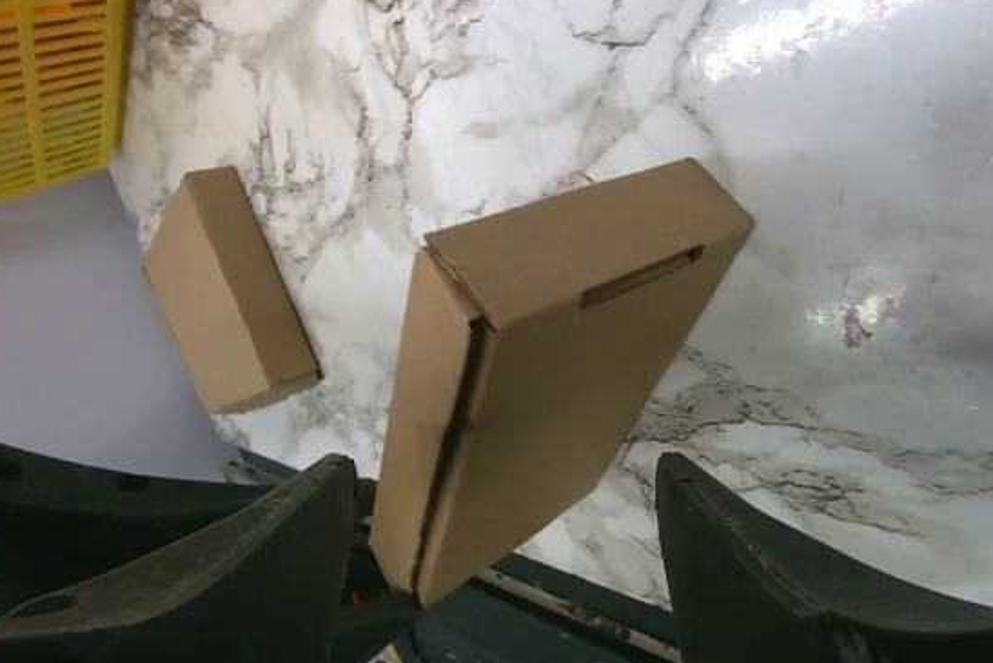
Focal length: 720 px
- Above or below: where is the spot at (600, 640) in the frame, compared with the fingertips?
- below
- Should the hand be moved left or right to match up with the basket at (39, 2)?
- left
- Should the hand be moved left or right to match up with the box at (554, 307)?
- right
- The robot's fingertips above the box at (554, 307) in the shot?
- no
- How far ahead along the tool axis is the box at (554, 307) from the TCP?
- 1.7 cm
